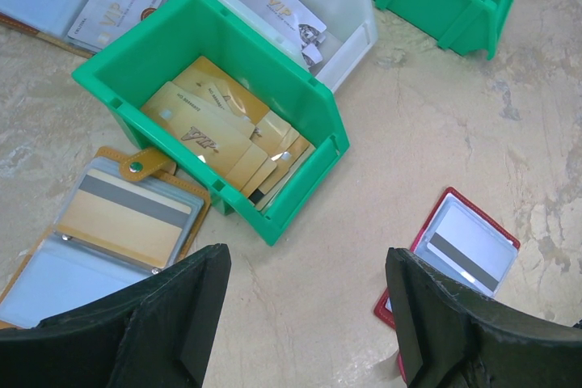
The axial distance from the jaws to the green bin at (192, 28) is 222 mm.
